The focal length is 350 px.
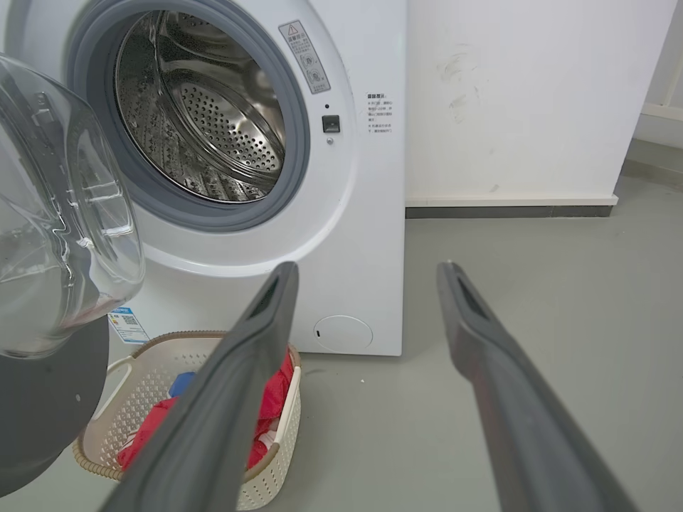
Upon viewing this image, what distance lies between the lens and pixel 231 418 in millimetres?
70

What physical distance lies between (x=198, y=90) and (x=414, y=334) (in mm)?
740

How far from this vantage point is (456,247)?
1.018 m

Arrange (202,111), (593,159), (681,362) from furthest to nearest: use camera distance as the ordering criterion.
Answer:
(593,159)
(202,111)
(681,362)

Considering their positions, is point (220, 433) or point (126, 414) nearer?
point (220, 433)

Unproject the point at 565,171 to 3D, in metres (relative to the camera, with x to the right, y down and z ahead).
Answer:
(0.670, -0.254, 1.010)

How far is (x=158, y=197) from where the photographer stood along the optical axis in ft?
1.912

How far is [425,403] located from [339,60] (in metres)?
0.572

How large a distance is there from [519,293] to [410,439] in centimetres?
46.4

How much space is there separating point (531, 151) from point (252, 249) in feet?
2.815

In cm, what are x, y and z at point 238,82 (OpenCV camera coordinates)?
(-23.3, -39.3, 80.0)

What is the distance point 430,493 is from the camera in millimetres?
520

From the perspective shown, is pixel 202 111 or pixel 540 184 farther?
pixel 540 184

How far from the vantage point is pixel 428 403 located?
637 millimetres

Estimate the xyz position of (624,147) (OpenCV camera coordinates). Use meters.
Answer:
(0.814, -0.314, 0.950)

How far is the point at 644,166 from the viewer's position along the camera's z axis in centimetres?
125.1

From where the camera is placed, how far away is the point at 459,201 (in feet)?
3.613

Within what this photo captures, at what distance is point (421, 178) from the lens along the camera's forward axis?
3.583ft

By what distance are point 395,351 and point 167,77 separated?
2.570ft

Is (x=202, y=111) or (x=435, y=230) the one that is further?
(x=435, y=230)

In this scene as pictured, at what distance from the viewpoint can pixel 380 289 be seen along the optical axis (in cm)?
59.0

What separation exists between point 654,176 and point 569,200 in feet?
1.713

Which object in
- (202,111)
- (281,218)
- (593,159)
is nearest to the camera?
(281,218)
